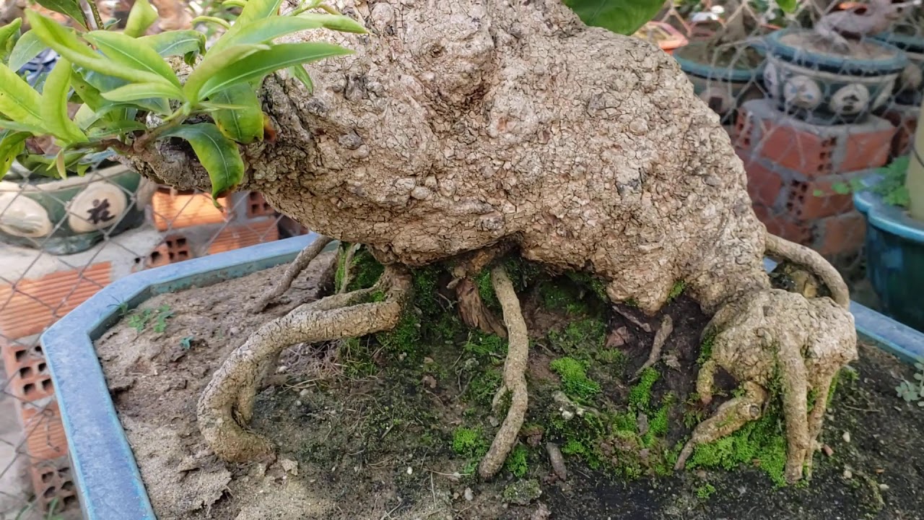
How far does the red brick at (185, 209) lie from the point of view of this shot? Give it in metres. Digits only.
1.72
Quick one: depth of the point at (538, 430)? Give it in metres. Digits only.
1.08
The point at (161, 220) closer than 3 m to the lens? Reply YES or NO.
YES
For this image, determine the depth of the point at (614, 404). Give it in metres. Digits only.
1.11
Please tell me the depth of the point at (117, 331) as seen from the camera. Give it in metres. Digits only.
1.23
